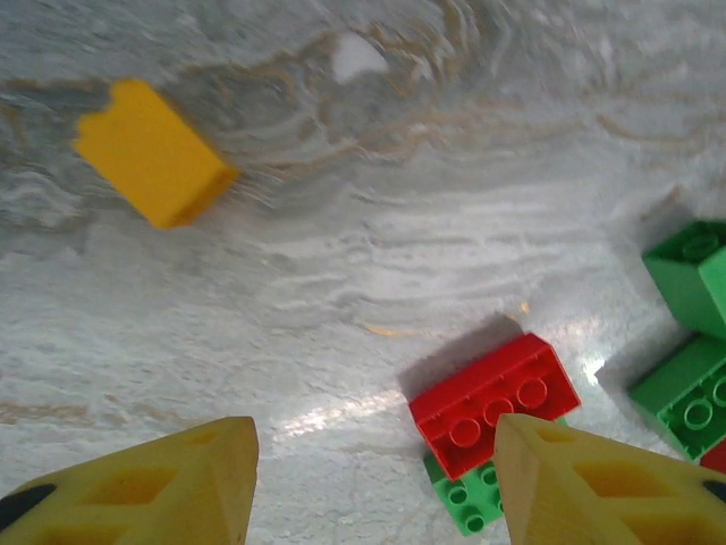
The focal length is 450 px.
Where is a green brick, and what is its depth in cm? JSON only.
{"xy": [686, 266], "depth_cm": 17.6}
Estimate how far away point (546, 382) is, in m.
0.187
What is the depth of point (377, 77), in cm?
17.8
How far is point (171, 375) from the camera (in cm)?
19.0
